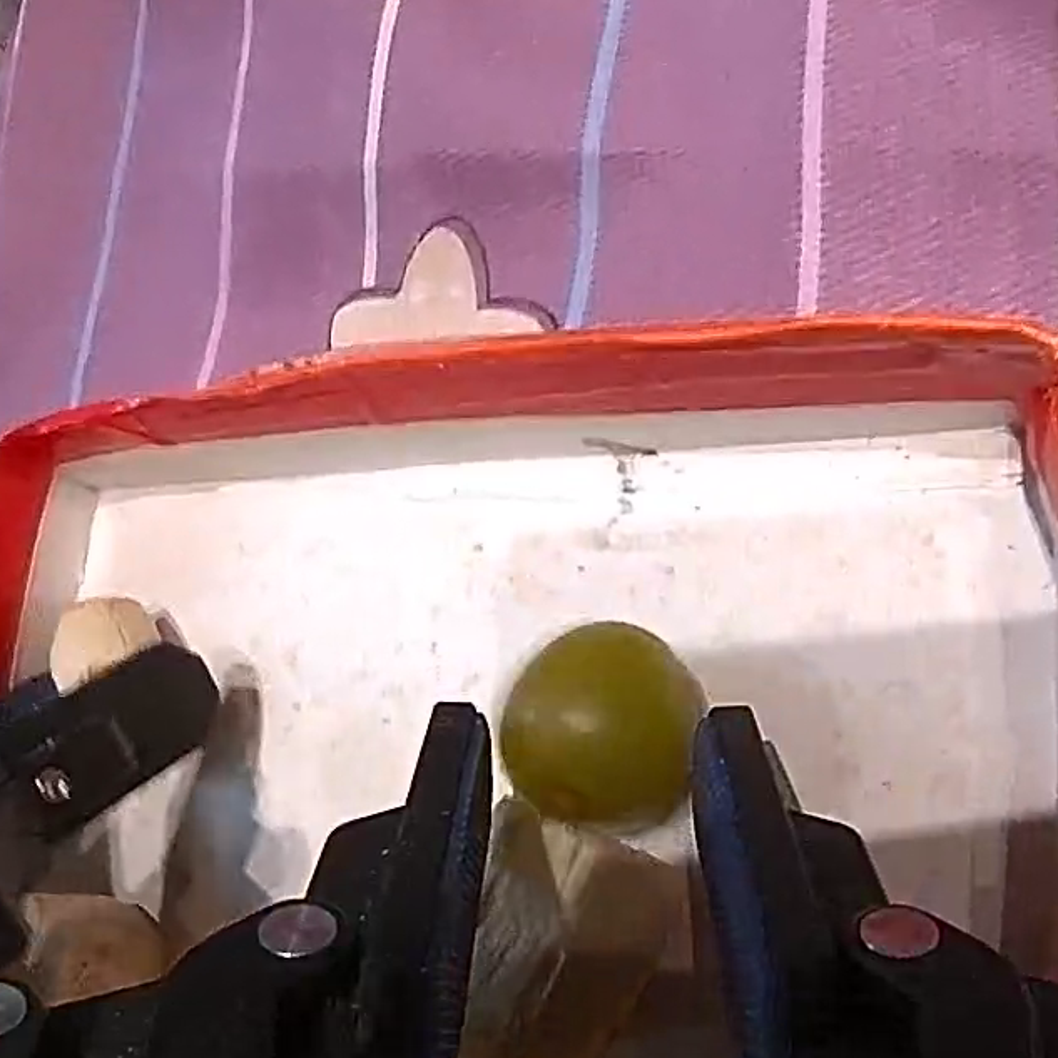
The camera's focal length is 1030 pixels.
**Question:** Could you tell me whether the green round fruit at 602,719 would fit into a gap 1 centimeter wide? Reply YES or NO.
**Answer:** NO

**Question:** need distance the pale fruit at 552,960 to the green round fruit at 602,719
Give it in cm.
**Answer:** Roughly 3 centimeters in a straight line.

